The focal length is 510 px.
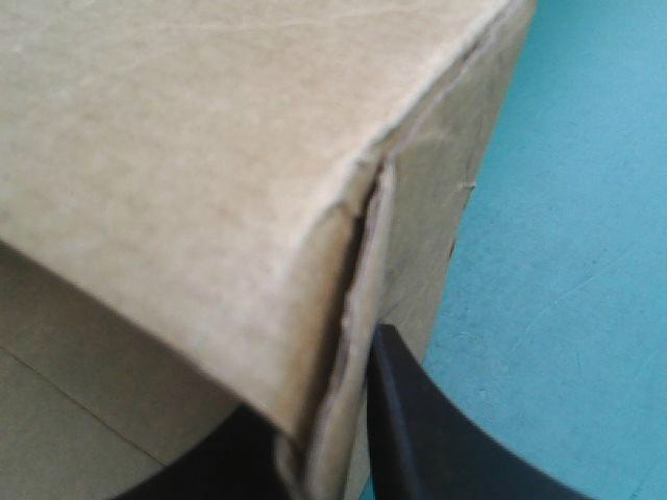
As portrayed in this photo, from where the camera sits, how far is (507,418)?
231 millimetres

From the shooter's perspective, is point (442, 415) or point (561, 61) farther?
point (561, 61)

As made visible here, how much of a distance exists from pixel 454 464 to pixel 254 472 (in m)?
0.025

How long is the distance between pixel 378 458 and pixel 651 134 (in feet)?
0.983

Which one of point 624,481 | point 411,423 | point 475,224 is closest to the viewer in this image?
point 411,423

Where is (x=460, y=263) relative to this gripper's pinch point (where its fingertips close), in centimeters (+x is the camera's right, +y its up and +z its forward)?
(6.6, 1.3, 14.9)

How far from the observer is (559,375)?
241mm

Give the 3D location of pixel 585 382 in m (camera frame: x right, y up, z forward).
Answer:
(0.116, -0.072, 0.239)

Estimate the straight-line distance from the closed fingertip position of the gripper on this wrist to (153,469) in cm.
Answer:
15.1

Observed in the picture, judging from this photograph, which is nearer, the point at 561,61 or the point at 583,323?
the point at 583,323

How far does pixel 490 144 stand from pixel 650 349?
0.138 m

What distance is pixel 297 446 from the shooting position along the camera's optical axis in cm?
7.4

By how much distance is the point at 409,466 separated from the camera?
6.7cm

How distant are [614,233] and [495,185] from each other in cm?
6.6

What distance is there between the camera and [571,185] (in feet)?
0.967

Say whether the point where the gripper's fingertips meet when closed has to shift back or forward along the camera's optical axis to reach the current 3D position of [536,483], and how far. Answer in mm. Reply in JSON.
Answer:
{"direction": "back", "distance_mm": 61}

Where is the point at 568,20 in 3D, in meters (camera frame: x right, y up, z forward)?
(0.167, 0.145, 0.367)

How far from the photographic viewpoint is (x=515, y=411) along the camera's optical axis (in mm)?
233

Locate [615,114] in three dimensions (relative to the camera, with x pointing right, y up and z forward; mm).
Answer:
(175, 69, 321)

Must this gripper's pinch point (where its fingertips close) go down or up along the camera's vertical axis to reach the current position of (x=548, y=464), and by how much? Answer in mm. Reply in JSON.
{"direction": "down", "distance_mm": 70}

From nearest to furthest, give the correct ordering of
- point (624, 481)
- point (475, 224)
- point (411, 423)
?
point (411, 423)
point (624, 481)
point (475, 224)

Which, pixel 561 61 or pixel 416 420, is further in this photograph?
pixel 561 61

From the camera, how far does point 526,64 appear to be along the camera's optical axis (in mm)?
347

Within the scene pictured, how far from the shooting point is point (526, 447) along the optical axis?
8.85 inches

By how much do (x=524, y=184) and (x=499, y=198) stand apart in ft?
0.059

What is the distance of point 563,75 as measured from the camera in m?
0.340

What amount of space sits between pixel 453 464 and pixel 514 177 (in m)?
0.256
